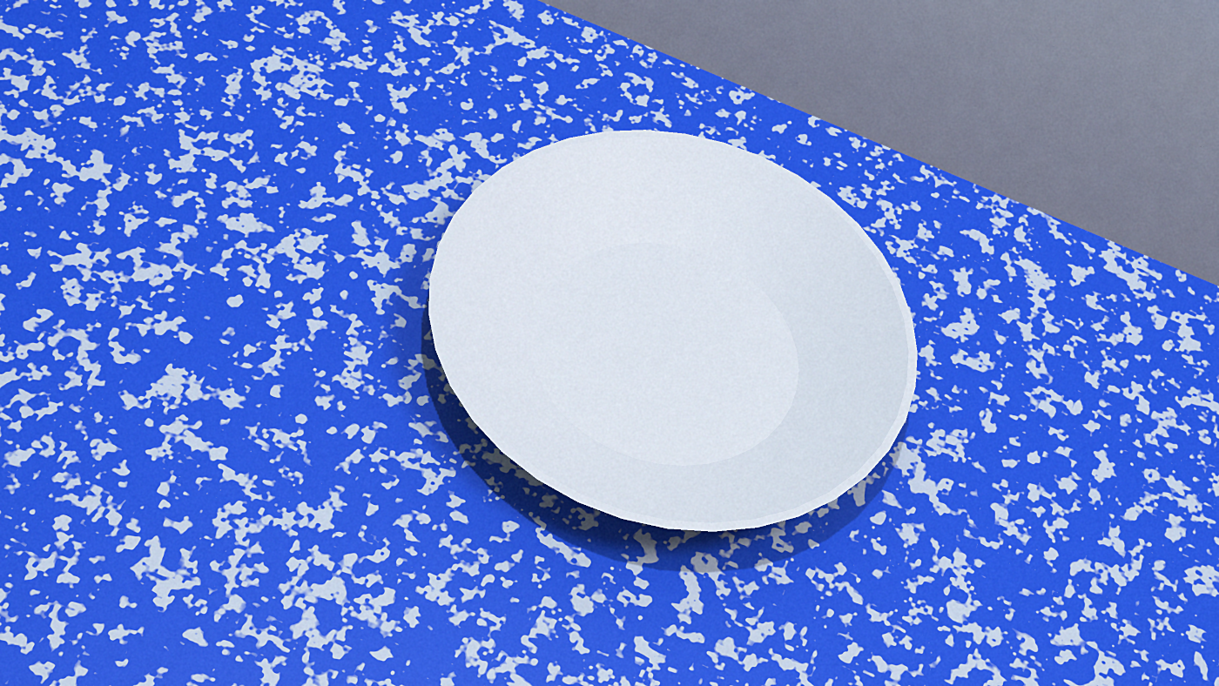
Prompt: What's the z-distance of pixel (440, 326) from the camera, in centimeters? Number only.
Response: 62.7

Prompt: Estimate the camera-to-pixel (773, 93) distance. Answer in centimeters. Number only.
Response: 93.2

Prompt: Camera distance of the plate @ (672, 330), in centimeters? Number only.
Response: 66.6

